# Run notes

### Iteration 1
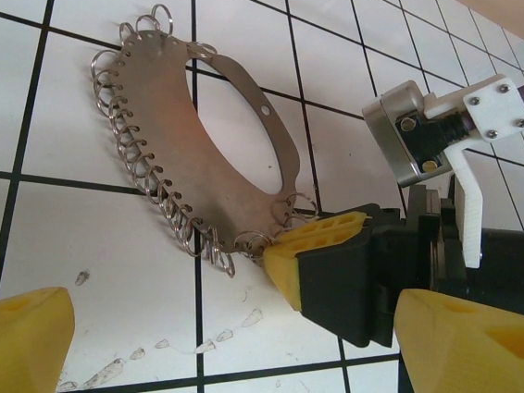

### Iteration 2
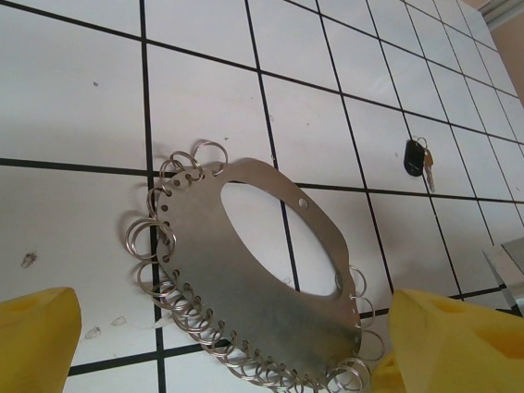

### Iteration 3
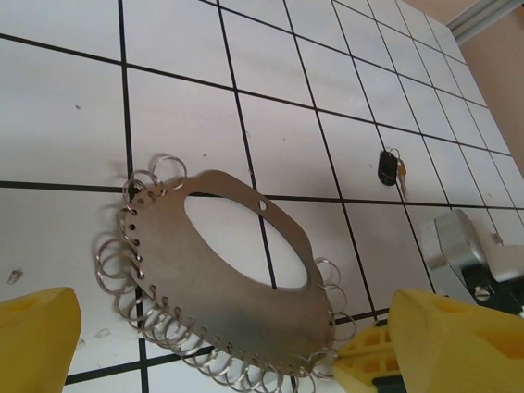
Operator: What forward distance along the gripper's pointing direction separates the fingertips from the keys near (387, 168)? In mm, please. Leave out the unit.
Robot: 292
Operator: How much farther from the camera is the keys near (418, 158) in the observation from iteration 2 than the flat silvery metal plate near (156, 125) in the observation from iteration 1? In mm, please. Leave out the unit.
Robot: 153
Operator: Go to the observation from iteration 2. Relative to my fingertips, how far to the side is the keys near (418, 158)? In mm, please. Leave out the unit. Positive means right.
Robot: 196
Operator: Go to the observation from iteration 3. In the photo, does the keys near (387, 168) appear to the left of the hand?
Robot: no
